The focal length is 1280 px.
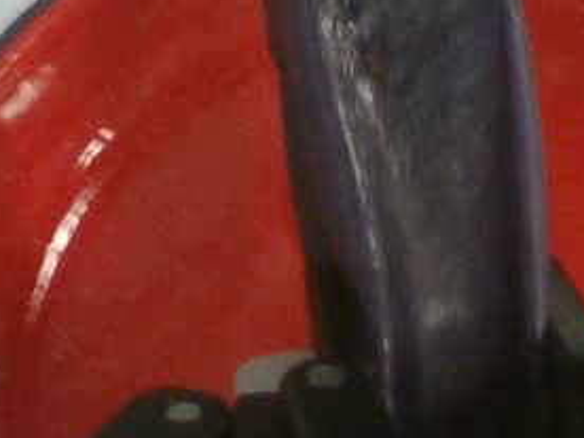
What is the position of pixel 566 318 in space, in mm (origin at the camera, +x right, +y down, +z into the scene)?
(34, 12, 162)

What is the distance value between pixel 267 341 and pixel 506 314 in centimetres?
14.0

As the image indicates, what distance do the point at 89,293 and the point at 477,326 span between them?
15.2 cm

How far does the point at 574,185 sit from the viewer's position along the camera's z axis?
30.0 cm

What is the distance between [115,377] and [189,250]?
0.033m

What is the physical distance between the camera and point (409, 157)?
6.26 inches

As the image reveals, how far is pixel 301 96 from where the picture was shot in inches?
6.37

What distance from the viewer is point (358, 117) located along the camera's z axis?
0.159 metres

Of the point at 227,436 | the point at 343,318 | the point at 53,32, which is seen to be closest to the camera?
the point at 227,436

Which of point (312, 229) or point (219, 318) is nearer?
point (312, 229)

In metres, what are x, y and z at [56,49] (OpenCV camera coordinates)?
(-0.052, -0.037, 0.278)

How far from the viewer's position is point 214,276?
0.974 feet

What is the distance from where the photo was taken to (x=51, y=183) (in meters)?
0.291

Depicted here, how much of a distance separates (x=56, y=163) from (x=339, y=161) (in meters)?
0.144

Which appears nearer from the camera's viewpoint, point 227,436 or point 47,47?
point 227,436

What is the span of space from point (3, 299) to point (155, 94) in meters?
0.059

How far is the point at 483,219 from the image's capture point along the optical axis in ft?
0.524

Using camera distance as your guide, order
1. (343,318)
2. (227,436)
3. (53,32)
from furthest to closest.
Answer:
1. (53,32)
2. (343,318)
3. (227,436)

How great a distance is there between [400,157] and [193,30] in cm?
14.3

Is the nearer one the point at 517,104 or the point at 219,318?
the point at 517,104

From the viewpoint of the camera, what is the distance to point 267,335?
0.295 metres

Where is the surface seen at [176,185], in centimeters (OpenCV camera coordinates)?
(-2.7, -0.8, 29.9)

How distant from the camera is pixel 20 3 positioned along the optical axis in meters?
0.307
